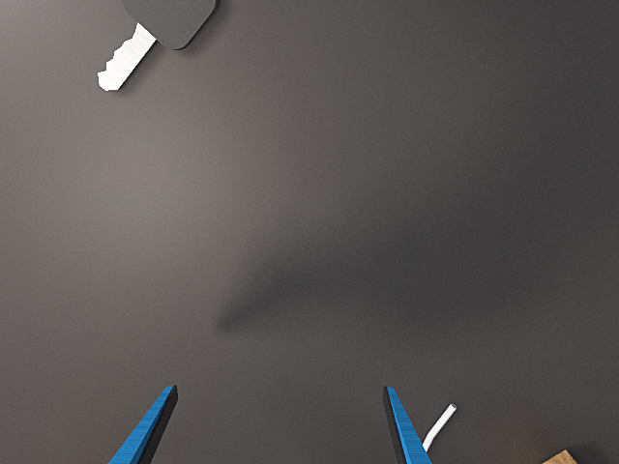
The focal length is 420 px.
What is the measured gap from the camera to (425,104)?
0.509 feet

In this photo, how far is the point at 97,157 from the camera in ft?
0.517

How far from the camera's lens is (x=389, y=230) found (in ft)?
0.560

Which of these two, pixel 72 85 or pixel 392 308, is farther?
pixel 392 308

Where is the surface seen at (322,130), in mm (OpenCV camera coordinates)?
(5, -38, 157)

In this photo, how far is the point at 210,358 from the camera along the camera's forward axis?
18.8 cm

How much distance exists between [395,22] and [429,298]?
4.30 inches

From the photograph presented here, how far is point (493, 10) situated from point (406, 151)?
0.055 meters

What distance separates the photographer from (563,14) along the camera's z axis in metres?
0.147

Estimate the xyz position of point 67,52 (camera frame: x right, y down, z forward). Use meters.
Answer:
(-0.084, -0.062, 0.146)

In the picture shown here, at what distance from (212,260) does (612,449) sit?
0.220 meters

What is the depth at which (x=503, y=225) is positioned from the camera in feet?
0.563

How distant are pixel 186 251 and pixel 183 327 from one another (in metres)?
0.035

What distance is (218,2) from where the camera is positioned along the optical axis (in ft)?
0.467

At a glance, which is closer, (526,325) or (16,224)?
(16,224)

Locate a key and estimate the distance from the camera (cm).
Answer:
(154, 28), 14.1 cm

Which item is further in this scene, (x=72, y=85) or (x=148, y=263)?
(x=148, y=263)

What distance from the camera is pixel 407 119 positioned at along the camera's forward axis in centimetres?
15.7
